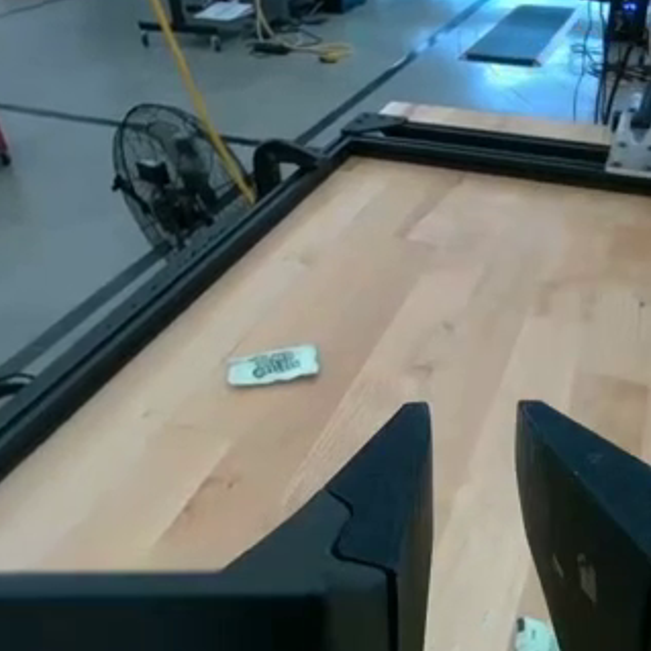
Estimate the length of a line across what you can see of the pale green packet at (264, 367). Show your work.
True size ≈ 6.0 cm
Opposite edges: (230, 374), (316, 359)
Size in the image = √((316 - 230)² + (374 - 359)²) = 87 px
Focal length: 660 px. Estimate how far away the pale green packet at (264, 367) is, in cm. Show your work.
Depth = focal length · true size / size in the image = 660 · 6.0 / 87 = 45.5 cm
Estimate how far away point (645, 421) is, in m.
0.411
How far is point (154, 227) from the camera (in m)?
1.914
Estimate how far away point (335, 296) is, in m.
0.529
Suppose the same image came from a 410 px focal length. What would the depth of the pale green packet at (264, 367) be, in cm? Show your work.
Depth = focal length · true size / size in the image = 410 · 6.0 / 87 = 28.3 cm
